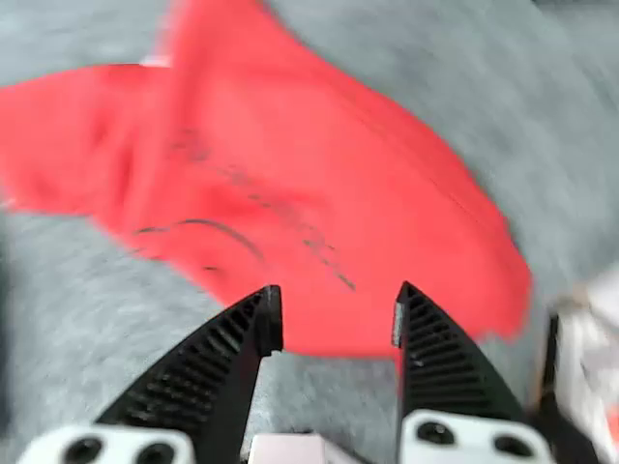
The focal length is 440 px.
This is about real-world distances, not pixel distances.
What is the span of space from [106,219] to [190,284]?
2.64 inches

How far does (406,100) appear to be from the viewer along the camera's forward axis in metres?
0.276

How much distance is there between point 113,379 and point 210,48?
218 mm

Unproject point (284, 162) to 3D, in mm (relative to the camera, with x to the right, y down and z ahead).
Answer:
(-8, -40, 276)

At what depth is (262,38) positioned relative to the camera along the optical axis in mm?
276

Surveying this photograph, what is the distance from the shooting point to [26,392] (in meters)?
0.283

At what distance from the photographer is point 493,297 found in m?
0.267

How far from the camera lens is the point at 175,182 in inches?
10.93

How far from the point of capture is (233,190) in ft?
0.910

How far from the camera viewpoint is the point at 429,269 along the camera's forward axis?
0.887ft

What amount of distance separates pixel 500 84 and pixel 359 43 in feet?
0.299

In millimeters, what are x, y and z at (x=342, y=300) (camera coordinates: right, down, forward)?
(28, 45, 270)

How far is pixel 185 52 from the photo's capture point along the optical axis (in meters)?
0.279

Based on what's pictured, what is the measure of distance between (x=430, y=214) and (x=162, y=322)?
181mm

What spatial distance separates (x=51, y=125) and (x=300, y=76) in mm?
162

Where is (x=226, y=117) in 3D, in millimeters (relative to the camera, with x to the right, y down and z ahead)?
(-45, -69, 278)

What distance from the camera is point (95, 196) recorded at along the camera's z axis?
28.2 centimetres

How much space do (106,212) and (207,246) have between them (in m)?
0.068
